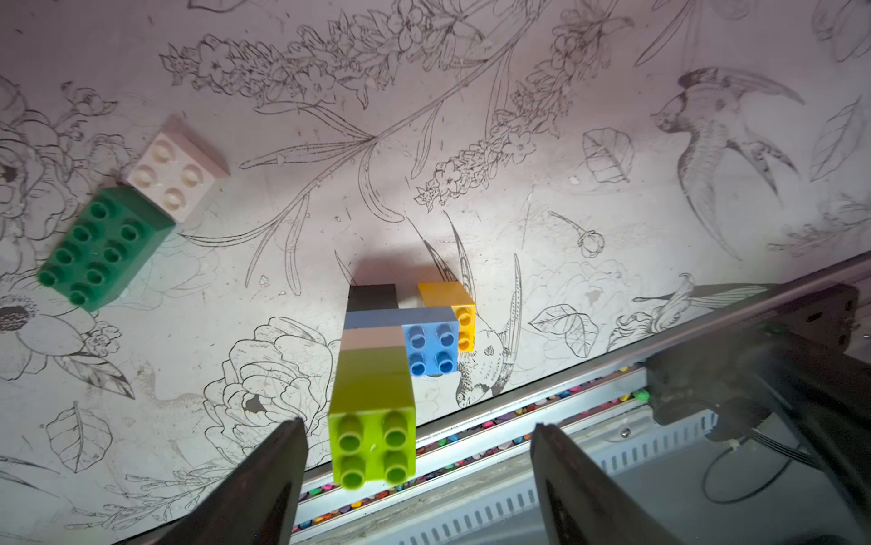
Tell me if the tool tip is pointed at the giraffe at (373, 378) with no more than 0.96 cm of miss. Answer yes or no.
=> No
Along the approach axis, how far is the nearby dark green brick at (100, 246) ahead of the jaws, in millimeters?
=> Around 94 mm forward.
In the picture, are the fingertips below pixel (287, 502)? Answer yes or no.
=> No.
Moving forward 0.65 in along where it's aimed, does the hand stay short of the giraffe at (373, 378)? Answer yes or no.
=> Yes
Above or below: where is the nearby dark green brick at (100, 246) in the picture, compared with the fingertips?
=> The nearby dark green brick at (100, 246) appears above the fingertips in the picture.
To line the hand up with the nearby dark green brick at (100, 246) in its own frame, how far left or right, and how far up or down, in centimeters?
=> It's 17.8 cm to the left and 2.2 cm up.
